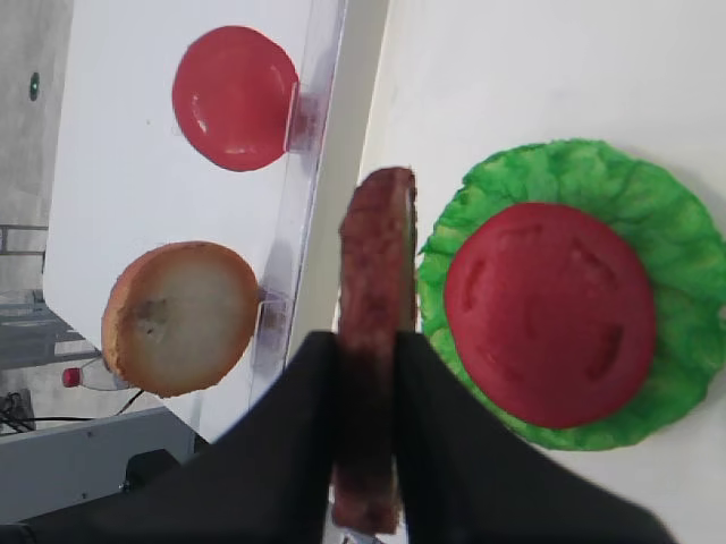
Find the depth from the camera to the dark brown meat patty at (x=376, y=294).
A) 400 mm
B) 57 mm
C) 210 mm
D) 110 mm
D)
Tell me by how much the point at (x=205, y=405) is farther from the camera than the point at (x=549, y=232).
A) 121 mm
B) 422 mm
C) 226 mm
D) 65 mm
C)
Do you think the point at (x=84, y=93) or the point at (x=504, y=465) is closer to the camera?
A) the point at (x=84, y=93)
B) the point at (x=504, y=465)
B)
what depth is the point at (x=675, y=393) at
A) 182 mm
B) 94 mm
A)
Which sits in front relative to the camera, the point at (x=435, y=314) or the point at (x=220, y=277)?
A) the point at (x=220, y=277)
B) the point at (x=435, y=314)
B)
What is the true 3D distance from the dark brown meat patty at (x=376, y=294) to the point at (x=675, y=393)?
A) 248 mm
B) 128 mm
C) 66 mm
B)
